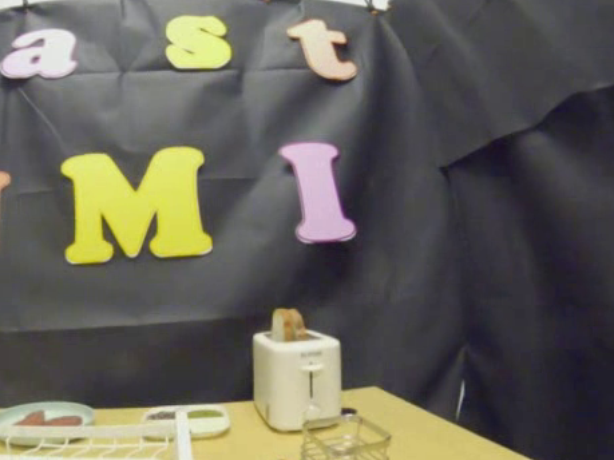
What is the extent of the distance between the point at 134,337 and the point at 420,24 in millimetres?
1380

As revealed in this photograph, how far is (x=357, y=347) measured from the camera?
1.069 meters

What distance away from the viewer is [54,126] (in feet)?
3.125

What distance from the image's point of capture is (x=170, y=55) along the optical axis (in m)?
1.117

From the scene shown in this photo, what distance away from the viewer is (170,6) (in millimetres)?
1173

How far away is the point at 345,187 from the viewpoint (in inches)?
45.40

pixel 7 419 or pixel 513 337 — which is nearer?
pixel 7 419

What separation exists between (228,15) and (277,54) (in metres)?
0.233

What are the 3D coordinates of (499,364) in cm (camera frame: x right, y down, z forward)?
(52.8, 34.9, 98.8)

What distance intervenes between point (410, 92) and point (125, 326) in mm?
1159

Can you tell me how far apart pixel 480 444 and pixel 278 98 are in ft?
3.442

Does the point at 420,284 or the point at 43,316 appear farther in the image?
the point at 420,284

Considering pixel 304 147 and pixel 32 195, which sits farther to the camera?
pixel 304 147

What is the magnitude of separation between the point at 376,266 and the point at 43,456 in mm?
920

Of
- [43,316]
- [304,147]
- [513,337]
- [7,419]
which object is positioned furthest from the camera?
[304,147]

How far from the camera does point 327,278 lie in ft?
3.548

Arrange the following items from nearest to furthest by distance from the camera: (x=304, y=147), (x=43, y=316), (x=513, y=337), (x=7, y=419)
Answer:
(x=7, y=419)
(x=43, y=316)
(x=513, y=337)
(x=304, y=147)

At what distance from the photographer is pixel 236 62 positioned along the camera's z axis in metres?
1.173

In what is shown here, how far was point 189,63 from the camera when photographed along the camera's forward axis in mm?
1127

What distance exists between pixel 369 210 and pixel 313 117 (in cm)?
33.1

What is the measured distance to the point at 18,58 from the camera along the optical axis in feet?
3.158

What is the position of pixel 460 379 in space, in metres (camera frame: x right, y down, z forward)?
(0.477, 0.449, 1.128)

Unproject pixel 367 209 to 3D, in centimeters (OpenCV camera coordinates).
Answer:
(16.7, -6.8, 117.1)
